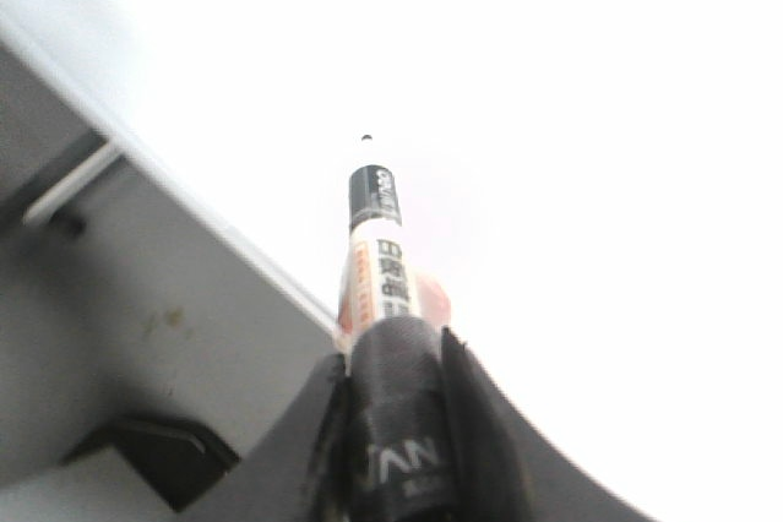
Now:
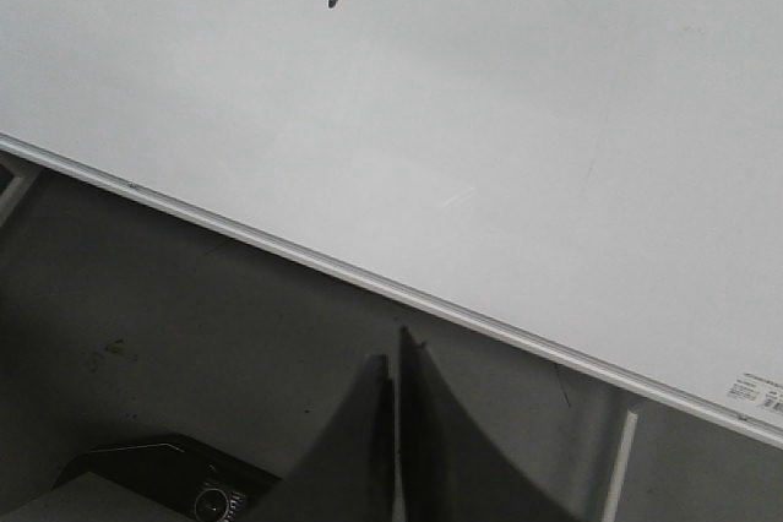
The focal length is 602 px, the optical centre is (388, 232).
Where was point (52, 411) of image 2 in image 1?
[97, 361]
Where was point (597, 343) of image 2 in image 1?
out of view
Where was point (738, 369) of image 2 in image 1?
out of view
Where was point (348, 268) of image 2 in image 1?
hidden
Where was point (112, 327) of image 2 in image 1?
[174, 297]
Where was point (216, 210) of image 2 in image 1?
[302, 286]
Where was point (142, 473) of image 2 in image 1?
[160, 461]
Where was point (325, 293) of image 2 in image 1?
hidden
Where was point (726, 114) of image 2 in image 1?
out of view
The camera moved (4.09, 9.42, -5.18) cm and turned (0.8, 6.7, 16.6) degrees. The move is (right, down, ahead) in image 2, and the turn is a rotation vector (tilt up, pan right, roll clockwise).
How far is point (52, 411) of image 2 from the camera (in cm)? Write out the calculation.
Same point in image 1: (97, 361)
Lens distortion: small
Without the rotation = (97, 361) rotated by (-0.8, -6.7, -16.6) degrees = (59, 472)
Parallax in y = 472 - 411 = 61 px
Pixels from centre = 472 - 232 = 240 px
Depth = (focal length * move down - pixels from centre * move ahead) / parallax = (602 * 9.42 - 240 * (-5.18)) / 61 = (5670.84 - (-1243.2)) / 61 = 6914.04 / 61 = 113.3 cm
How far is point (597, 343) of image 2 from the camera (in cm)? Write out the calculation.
Same point in image 1: out of view, so can't triangulate
Depth by eye: about 46.0 cm
